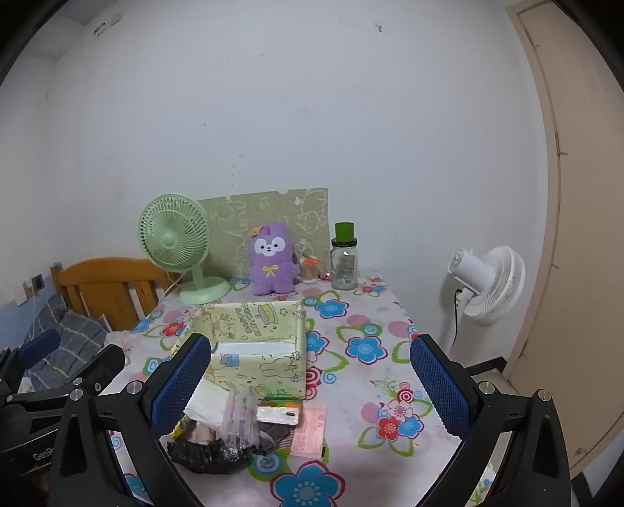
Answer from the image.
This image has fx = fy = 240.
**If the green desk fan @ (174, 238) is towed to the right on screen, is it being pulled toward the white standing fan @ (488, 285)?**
Yes

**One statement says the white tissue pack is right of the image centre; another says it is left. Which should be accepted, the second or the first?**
The second

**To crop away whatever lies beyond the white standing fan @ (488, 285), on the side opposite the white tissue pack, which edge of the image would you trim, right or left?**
Right

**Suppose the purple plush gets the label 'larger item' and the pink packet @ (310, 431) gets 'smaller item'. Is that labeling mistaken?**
No

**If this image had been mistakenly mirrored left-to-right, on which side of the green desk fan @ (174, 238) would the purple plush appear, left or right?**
Left

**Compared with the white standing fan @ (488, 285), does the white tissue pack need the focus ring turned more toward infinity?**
No

